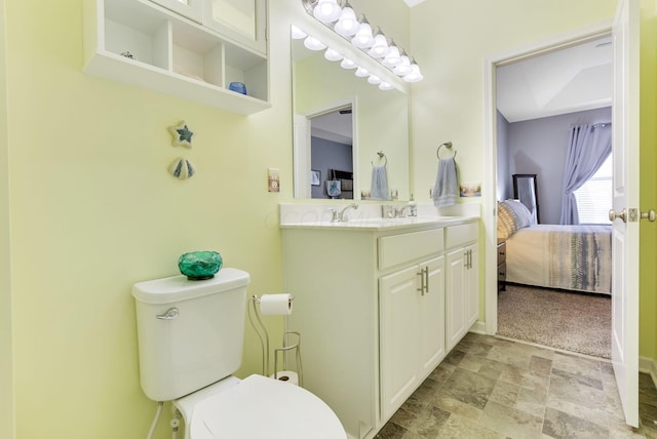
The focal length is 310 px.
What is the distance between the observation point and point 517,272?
11.2ft

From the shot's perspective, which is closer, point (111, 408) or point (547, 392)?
point (111, 408)

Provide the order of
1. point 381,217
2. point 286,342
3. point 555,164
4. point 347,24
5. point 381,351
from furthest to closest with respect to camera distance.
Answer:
1. point 555,164
2. point 381,217
3. point 347,24
4. point 286,342
5. point 381,351

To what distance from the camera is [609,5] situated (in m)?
1.85

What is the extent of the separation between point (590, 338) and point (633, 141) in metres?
1.54

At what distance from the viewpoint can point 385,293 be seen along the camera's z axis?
1240 mm

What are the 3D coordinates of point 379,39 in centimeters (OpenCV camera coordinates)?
(34, -119, 204)

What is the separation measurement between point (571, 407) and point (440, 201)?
4.59 feet

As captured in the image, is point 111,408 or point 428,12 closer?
point 111,408

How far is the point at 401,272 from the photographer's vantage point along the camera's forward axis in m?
1.35

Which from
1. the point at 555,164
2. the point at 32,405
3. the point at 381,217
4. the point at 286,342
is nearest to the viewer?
the point at 32,405

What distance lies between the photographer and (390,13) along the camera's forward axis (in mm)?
2363

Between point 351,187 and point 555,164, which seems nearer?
point 351,187

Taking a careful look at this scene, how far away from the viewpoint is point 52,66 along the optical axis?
0.90m

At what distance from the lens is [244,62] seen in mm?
1302

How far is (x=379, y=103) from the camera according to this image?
7.54ft

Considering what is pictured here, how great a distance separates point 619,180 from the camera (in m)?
1.50

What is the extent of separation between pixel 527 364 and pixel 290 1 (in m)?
2.44

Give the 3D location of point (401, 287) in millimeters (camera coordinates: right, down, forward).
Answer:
(321, 299, 1354)

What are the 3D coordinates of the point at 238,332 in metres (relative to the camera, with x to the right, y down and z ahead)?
(-0.33, 0.42, 1.14)

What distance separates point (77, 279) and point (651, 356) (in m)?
2.76

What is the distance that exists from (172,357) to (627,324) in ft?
5.84

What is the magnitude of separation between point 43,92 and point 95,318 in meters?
0.69
